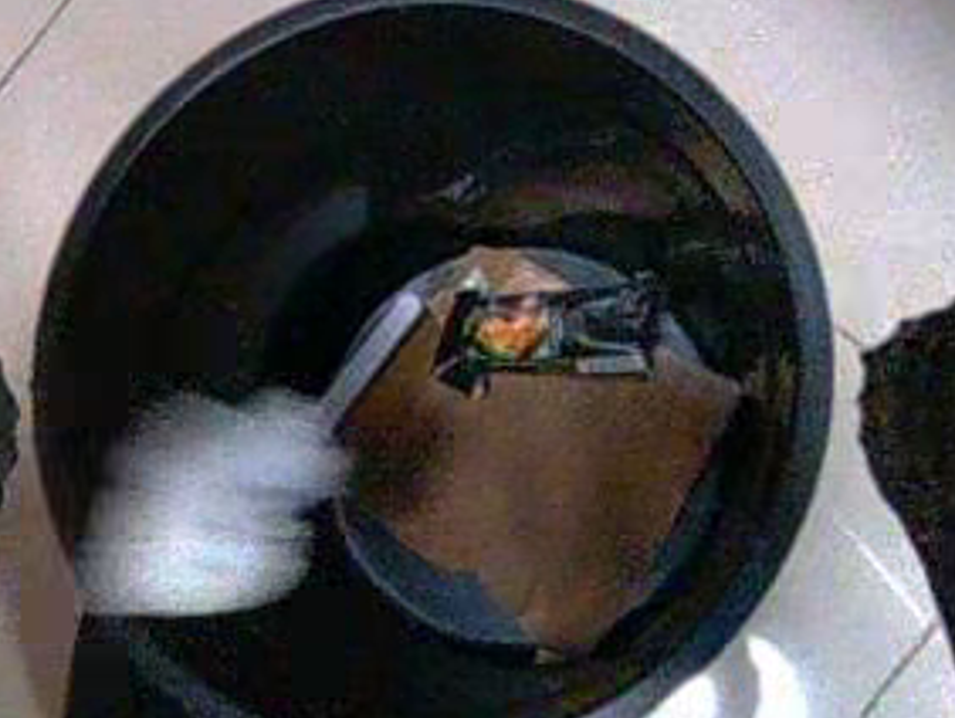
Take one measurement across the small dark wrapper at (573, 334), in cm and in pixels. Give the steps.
Real span ~ 9.8 cm
Edge pixels: (440, 342), (660, 329)
Span in the image = sqrt((660 - 440)**2 + (342 - 329)**2) = 220 px
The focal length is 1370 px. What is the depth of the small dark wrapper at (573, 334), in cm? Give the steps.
Depth = focal length * real span / span in the image = 1370 * 9.8 / 220 = 61.0 cm
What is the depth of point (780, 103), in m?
0.64
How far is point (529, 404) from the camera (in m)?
0.61
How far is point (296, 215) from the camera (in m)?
0.57
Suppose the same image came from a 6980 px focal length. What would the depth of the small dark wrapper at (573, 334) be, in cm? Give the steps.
Depth = focal length * real span / span in the image = 6980 * 9.8 / 220 = 310.9 cm
